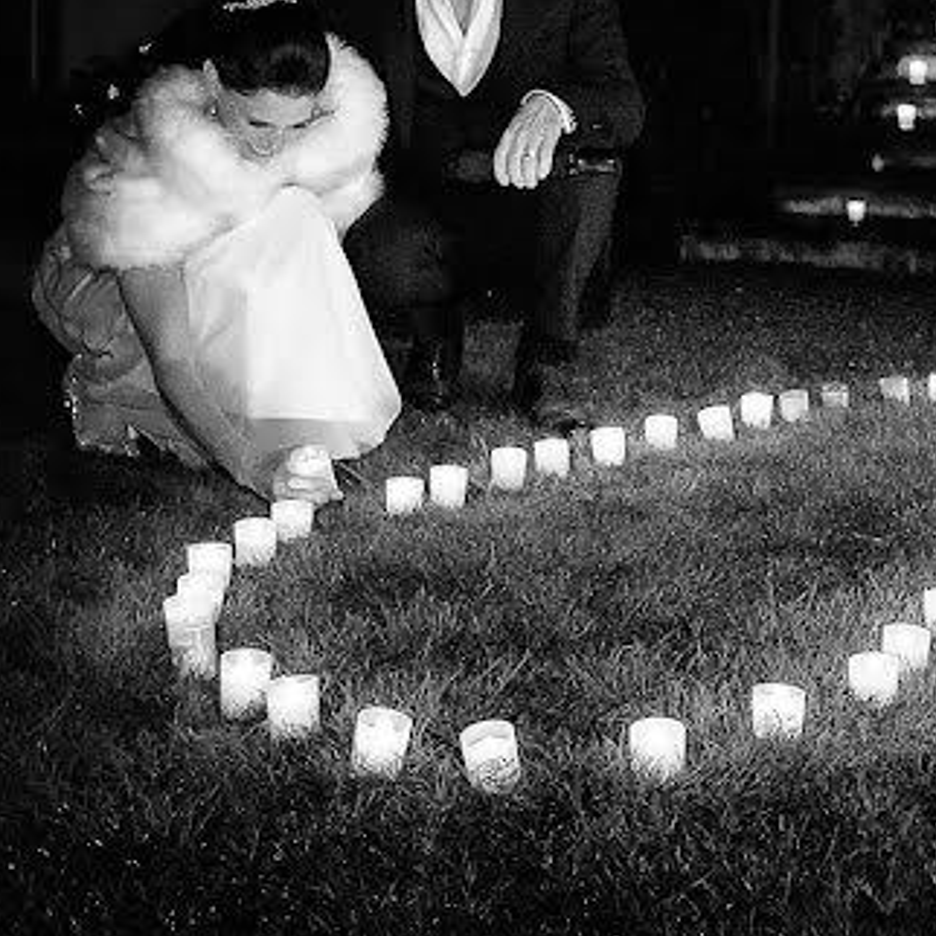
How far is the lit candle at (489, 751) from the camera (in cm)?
314.3
